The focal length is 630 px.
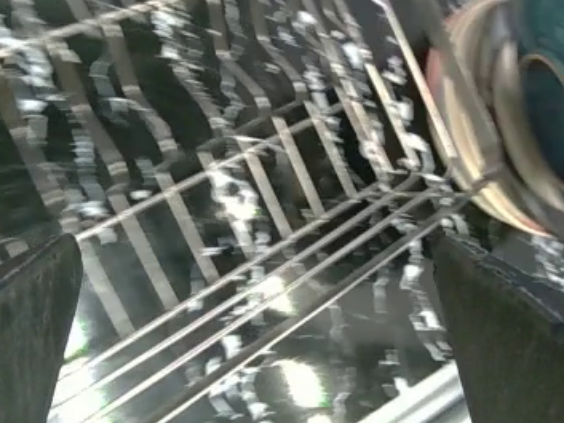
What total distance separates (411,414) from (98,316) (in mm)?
244

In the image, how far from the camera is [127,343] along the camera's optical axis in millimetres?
367

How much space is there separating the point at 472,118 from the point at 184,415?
0.288 metres

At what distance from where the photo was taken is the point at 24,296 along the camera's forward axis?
0.113 metres

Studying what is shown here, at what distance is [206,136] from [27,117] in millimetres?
113

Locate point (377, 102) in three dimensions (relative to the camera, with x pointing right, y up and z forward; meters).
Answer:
(0.076, 0.086, 0.492)

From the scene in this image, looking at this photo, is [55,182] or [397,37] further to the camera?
[397,37]

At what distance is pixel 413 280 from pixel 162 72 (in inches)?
9.63

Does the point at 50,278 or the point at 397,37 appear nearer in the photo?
the point at 50,278

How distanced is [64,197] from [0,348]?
269 mm

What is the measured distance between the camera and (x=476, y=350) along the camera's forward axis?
12.3 centimetres

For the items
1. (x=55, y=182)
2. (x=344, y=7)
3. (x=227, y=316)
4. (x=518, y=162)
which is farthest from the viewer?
(x=344, y=7)

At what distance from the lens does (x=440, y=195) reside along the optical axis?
0.513 metres

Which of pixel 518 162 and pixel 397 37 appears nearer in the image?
pixel 518 162

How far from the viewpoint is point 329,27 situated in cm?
47.7

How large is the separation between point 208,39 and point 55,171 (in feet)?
0.460

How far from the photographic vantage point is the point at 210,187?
1.335ft

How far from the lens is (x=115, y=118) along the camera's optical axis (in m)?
0.380

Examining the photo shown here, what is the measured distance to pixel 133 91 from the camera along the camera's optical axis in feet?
1.271

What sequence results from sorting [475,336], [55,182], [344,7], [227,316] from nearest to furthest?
1. [475,336]
2. [55,182]
3. [227,316]
4. [344,7]

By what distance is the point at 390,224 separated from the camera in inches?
18.97

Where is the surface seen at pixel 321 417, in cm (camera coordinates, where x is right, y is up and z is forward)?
(2.7, -13.8, 42.9)

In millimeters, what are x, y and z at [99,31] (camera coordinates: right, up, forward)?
(-114, 113, 381)
